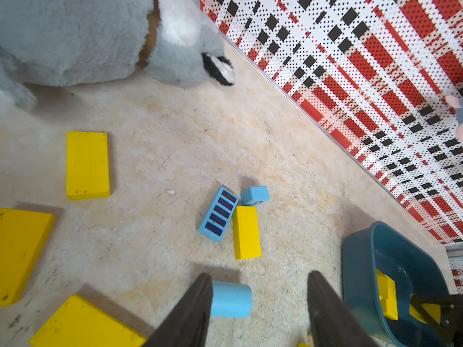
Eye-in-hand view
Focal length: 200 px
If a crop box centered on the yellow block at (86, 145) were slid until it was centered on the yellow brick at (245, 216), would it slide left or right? right
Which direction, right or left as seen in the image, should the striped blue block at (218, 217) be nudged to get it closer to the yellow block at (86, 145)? left
